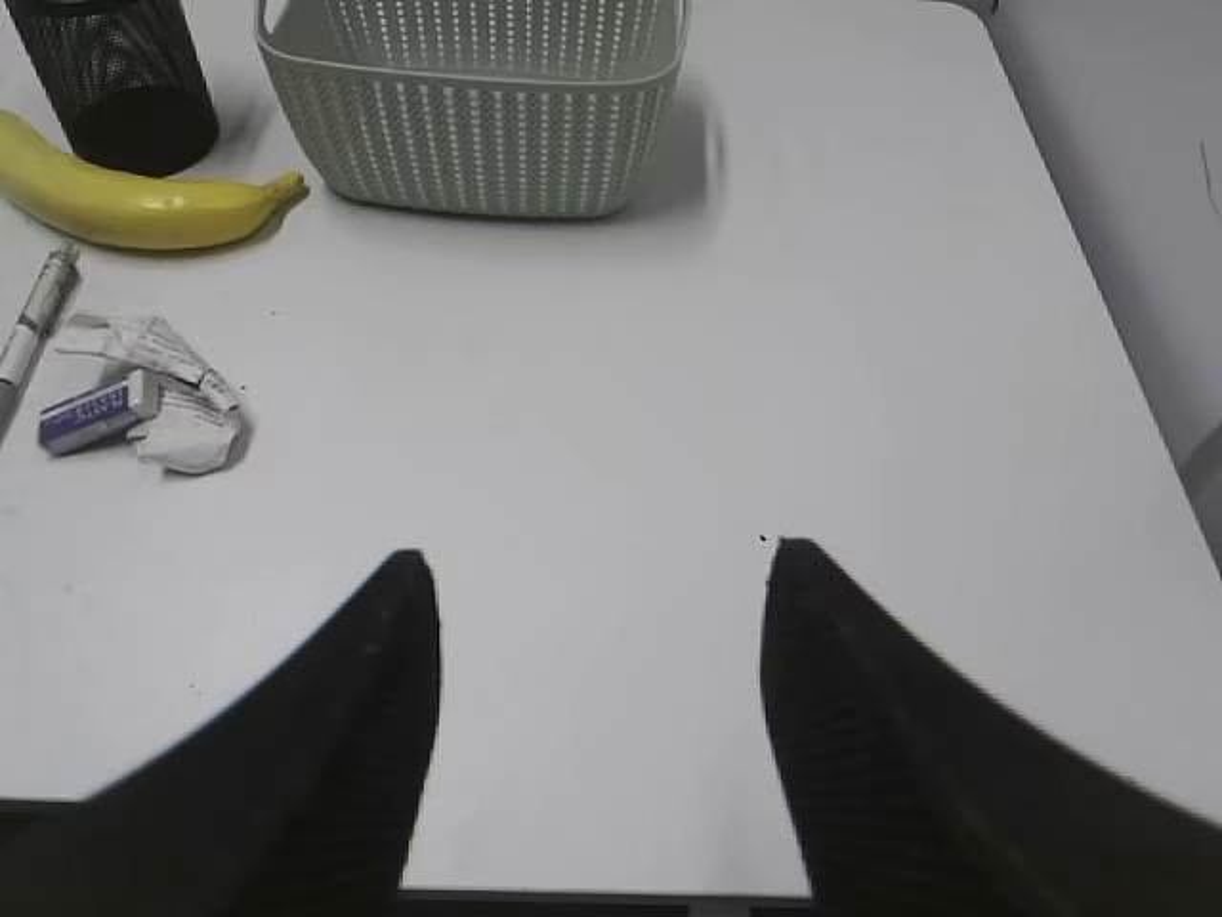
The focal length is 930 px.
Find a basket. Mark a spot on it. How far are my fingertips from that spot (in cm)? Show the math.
Where the fingertips would meet: at (606, 620), depth ≈ 12.1 cm
Basket: at (476, 115), depth ≈ 43.1 cm
Forward = object depth - fingertip depth = 43.1 - 12.1 = 31.0 cm
Right of the fingertips ≈ -6.3 cm
Down from the fingertips ≈ -16.7 cm
Straight-line distance = √(forward² + right² + down²) = √(31.0² + (-6.3)² + (-16.7)²) = 35.8 cm
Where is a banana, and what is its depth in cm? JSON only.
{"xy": [136, 201], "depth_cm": 44.8}
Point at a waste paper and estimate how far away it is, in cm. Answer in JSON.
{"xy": [189, 440], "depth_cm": 39.6}
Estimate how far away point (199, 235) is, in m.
0.458
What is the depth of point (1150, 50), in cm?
56.6
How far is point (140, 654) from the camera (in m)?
0.340
